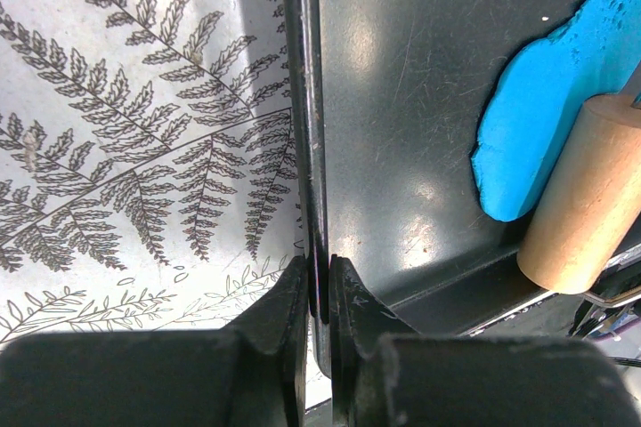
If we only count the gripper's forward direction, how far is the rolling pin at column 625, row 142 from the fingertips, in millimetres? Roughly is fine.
The rolling pin is 48 millimetres ahead.
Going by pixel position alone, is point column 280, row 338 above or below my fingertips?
In the shot, point column 280, row 338 is below the fingertips.
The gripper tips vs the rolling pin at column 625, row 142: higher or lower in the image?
In the image, the gripper tips appear lower than the rolling pin at column 625, row 142.
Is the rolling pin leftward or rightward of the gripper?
Going by the photo, right.
